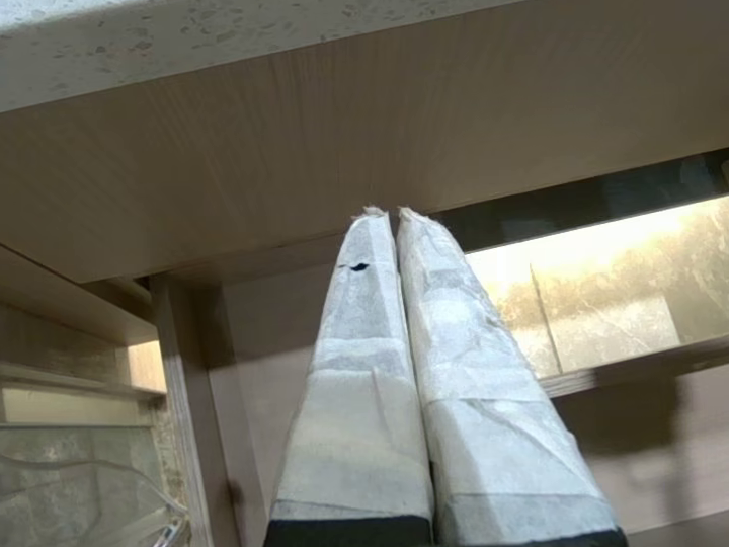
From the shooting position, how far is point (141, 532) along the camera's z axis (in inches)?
29.36

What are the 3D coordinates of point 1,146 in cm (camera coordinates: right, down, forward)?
(-14.9, -5.2, 26.0)

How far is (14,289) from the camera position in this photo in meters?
0.451

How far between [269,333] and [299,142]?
41.7 cm

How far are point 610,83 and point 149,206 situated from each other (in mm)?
261

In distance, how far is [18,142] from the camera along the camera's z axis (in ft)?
0.851

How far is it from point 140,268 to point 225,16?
0.333m

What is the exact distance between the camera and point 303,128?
312 millimetres

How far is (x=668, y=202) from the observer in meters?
0.815

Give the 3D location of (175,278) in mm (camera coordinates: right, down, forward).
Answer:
(-185, 5, 628)

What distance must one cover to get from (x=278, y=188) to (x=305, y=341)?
354 mm

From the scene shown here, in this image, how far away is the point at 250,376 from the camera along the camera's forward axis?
706mm

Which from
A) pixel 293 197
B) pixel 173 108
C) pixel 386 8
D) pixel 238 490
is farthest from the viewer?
pixel 238 490

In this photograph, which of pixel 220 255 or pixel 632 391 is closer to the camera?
pixel 220 255

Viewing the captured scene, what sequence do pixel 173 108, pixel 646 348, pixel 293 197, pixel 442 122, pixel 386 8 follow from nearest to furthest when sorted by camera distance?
pixel 386 8 → pixel 173 108 → pixel 442 122 → pixel 293 197 → pixel 646 348

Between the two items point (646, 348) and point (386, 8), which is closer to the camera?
point (386, 8)

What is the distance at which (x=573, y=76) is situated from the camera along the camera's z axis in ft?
1.083

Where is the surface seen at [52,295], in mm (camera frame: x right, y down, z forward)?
(-241, 17, 489)

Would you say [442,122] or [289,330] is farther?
[289,330]

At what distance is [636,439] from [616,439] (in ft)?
0.072

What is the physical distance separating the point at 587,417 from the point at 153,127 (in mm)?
592

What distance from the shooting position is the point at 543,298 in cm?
78.4

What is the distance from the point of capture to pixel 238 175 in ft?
1.158
